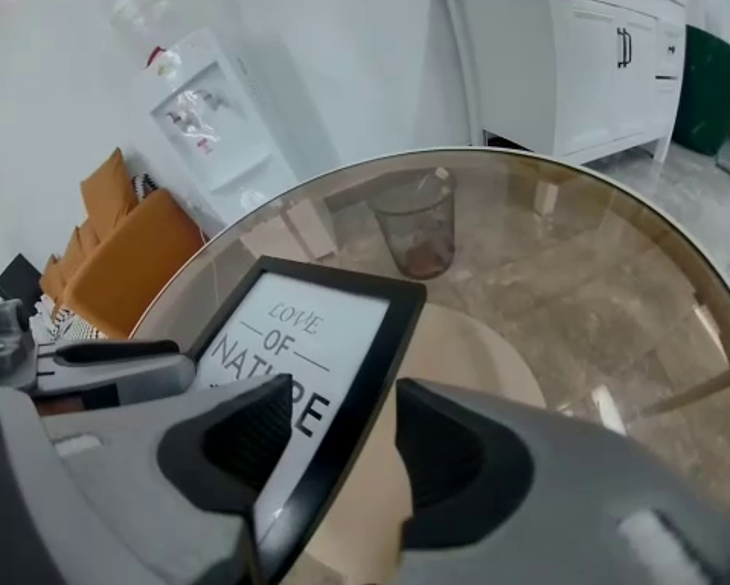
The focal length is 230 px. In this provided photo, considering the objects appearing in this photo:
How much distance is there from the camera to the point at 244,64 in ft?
1.45

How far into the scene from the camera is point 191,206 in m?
0.90

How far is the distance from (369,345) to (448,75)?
1082mm

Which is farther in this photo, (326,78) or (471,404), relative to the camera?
(326,78)

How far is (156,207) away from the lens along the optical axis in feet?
2.40

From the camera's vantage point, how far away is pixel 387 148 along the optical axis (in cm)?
88.6

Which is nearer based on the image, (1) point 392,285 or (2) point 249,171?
(1) point 392,285

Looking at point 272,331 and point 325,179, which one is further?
point 325,179

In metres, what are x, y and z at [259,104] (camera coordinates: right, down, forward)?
(-0.279, -0.514, 0.479)

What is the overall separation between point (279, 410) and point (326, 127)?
0.98 meters

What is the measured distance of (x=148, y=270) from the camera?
0.67 metres

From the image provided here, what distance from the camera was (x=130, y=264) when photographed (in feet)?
1.93

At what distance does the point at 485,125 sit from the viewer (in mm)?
767

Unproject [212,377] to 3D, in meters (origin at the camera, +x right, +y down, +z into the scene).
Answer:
(-0.096, 0.057, 0.129)

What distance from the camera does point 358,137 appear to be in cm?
83.1

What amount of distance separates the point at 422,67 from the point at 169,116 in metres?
0.88

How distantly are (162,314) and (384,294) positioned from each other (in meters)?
0.30
